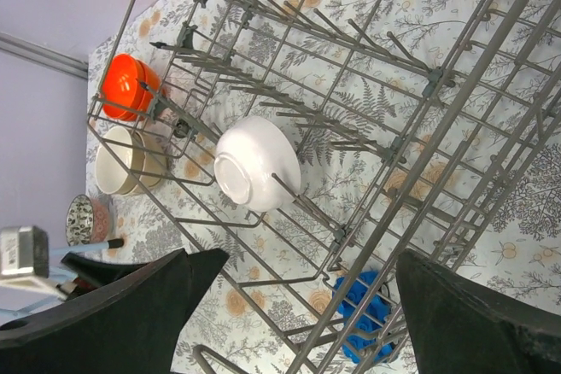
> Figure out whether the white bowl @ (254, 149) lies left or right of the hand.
Left.
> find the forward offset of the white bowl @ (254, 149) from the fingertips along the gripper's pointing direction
205 millimeters.
